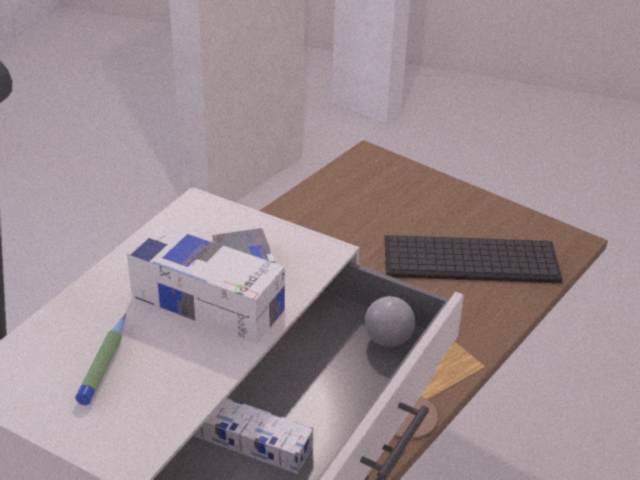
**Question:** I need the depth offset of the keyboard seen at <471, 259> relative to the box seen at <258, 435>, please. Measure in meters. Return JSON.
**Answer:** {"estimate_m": 0.87}

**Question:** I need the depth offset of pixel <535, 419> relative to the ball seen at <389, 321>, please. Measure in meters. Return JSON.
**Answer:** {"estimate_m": 1.59}

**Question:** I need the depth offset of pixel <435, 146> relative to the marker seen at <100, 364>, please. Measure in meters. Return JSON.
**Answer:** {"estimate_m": 2.95}

